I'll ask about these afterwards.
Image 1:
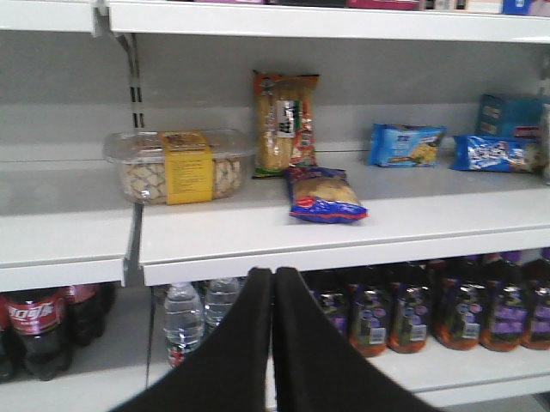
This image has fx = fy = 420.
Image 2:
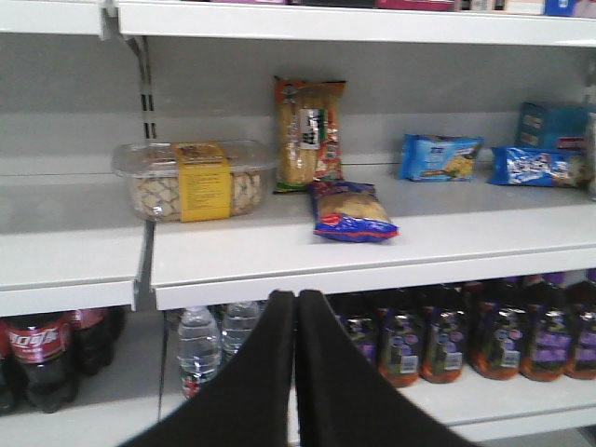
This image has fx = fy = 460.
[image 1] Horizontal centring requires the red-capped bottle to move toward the left.
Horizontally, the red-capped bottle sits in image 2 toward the right.
